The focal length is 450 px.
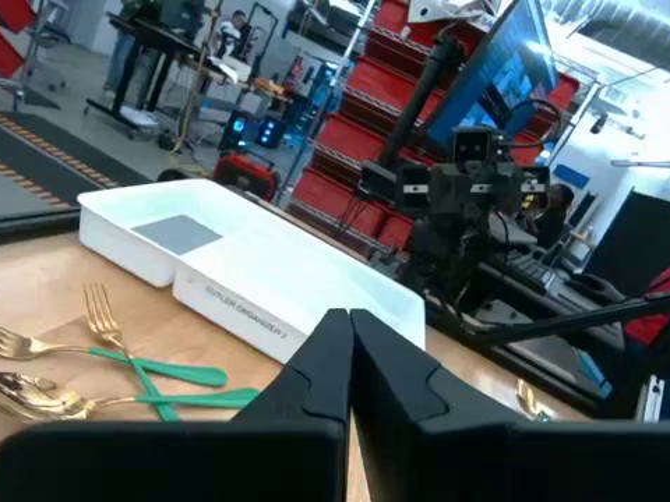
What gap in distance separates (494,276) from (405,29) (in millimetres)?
1758

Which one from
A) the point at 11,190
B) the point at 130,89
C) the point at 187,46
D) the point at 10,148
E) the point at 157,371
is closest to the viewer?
the point at 157,371

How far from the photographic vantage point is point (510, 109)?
1.497 meters

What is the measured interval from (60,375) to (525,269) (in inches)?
43.76

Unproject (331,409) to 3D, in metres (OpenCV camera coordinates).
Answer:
(-0.001, 0.022, 0.061)

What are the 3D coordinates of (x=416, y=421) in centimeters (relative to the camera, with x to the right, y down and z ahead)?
(1.1, 2.2, 5.9)

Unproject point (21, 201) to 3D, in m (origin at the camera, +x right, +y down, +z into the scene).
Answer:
(-1.536, -0.243, 2.108)

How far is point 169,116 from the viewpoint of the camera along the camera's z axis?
4.872 m

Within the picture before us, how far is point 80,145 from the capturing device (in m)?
3.164

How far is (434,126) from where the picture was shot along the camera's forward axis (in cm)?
122.1

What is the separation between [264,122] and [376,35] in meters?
2.802

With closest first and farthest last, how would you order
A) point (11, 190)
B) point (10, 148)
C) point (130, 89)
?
point (11, 190), point (10, 148), point (130, 89)

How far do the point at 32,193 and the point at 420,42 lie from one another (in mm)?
2171

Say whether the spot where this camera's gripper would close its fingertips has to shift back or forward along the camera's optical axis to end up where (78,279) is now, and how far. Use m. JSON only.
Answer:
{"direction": "forward", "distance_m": 0.285}

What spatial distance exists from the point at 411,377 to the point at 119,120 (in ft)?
15.418

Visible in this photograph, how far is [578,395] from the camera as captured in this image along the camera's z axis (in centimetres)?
73.8

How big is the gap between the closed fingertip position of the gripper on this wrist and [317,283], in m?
0.489

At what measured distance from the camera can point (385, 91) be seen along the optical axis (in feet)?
8.184

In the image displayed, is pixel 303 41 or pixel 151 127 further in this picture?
pixel 303 41

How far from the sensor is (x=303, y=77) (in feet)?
16.231

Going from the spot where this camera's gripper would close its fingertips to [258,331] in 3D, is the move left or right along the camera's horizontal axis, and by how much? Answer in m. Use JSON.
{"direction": "left", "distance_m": 0.075}

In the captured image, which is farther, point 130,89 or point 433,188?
point 130,89

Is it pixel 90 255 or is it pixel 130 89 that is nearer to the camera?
pixel 90 255

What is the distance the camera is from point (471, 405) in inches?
2.48

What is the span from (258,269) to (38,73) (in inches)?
196.30

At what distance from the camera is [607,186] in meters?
4.852

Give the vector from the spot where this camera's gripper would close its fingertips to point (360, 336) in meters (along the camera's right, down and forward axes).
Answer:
(0.002, -0.003, -0.021)
